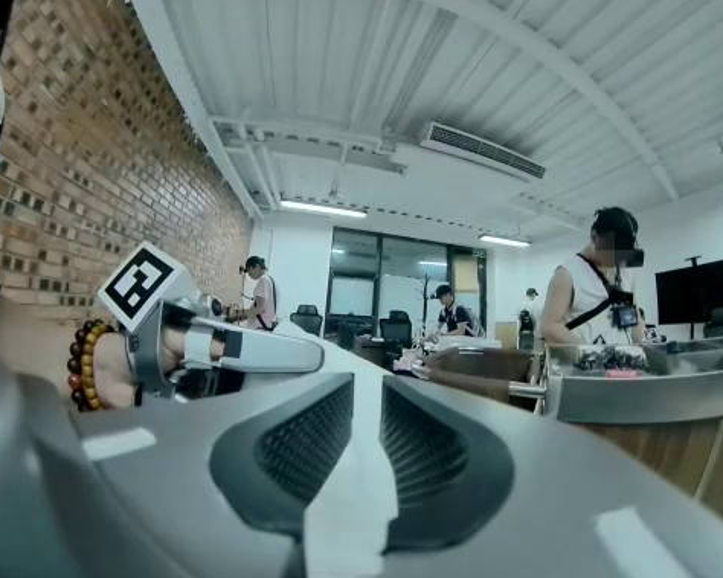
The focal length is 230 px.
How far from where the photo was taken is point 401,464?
0.292ft

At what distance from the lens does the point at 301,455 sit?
0.077 metres

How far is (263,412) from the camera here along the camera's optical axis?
0.071 m

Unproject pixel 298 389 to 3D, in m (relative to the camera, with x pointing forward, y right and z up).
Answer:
(0.091, -0.026, -0.041)

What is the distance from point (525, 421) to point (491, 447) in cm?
1.8

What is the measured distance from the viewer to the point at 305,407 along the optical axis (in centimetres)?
8.0

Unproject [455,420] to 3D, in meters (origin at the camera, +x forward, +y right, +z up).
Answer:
(0.070, 0.030, -0.044)

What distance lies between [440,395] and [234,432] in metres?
0.074

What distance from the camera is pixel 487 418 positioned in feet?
0.222

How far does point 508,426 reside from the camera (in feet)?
0.204

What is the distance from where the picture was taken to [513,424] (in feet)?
0.204

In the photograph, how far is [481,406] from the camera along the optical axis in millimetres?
77

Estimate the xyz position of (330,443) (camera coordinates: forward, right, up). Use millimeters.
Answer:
(95, -14, -69)

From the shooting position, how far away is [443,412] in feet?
0.248
